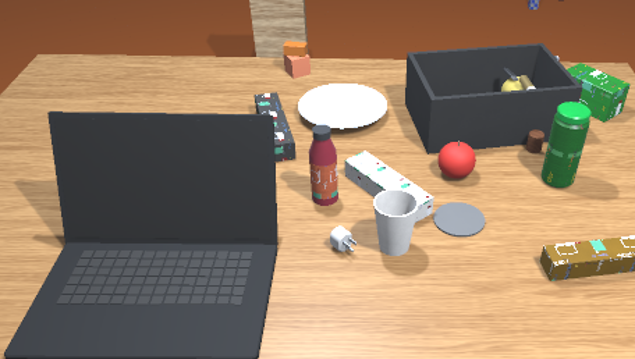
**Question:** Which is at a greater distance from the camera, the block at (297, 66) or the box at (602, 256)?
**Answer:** the block

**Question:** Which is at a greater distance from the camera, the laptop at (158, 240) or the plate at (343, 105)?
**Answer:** the plate

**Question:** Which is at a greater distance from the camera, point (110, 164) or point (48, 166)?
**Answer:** point (48, 166)

